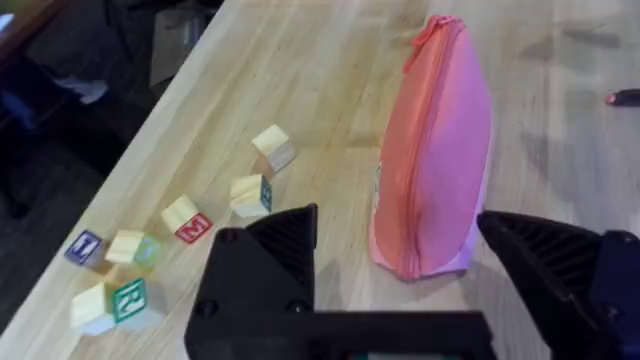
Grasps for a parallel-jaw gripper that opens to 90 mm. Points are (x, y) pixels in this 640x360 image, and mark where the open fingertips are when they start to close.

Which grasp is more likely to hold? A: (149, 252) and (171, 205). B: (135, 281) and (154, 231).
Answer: B

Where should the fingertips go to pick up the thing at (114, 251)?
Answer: [[128, 281], [150, 230]]

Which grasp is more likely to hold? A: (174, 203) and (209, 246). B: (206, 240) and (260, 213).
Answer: A

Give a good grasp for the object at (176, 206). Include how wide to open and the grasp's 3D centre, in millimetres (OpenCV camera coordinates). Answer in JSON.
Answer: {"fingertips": [[170, 241], [212, 206]], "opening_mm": 52, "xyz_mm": [-124, 38, 359]}

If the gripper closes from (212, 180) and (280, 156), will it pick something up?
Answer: No

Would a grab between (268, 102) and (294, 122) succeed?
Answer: No

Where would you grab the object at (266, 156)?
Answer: [[256, 170], [297, 138]]

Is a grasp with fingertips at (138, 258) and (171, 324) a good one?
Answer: No

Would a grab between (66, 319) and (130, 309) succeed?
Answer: No

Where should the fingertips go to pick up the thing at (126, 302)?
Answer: [[110, 278], [135, 352]]

